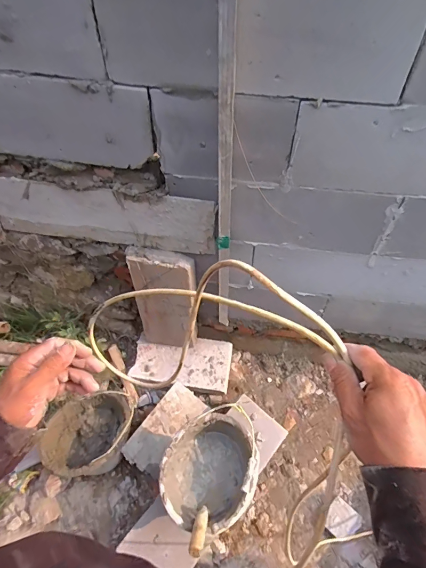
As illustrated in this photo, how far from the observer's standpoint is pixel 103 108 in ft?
2.501

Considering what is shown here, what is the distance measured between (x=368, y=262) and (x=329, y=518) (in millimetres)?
811

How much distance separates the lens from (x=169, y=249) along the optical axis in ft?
3.433

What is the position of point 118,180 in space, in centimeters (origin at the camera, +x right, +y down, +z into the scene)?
(-25.4, -27.7, 90.5)

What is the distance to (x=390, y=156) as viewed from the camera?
0.752 meters

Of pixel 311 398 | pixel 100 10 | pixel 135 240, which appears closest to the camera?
pixel 100 10

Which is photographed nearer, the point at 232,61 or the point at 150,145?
the point at 232,61

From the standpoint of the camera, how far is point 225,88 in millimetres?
665

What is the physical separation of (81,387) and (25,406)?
7.4 cm

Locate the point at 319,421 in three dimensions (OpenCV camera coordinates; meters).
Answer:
(0.393, 0.509, 1.254)

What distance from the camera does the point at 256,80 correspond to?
2.204 ft

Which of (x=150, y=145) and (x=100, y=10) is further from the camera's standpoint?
(x=150, y=145)

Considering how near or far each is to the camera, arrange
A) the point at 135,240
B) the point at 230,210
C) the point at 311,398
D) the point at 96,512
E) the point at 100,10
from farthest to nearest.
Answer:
the point at 311,398 → the point at 96,512 → the point at 135,240 → the point at 230,210 → the point at 100,10

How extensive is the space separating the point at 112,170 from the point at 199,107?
0.292 meters

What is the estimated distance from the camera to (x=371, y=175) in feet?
2.584

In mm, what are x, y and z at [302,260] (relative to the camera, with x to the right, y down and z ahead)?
(272, -72, 1025)

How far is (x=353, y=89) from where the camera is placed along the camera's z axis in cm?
66.0

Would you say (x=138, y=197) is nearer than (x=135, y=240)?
Yes

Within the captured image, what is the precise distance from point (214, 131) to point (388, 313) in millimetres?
817

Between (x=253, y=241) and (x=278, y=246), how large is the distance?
0.077m

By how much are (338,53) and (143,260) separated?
27.45 inches

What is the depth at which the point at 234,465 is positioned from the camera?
1014 mm

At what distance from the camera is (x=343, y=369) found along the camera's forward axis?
303mm
